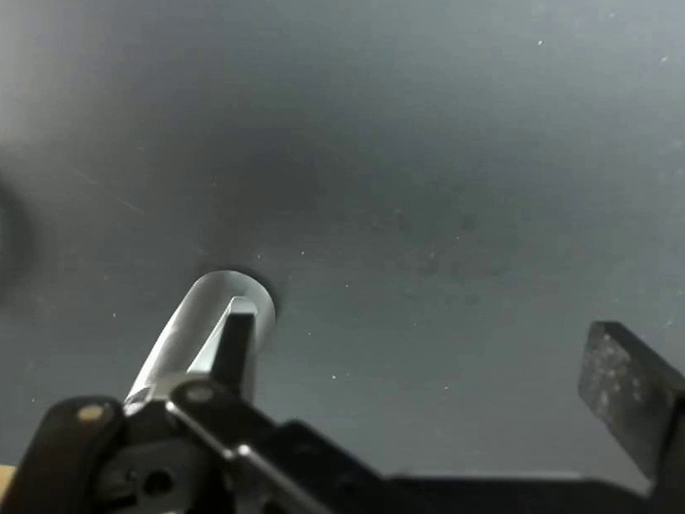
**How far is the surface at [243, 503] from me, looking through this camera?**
Approximately 9.6 cm.

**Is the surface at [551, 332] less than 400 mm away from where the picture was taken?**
No

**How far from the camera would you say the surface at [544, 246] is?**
59.1 cm.

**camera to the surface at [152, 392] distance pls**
Maybe 45.1 cm.

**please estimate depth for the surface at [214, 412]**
The camera is 10.8 cm from the surface at [214, 412].

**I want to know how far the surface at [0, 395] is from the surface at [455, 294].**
57.4 cm

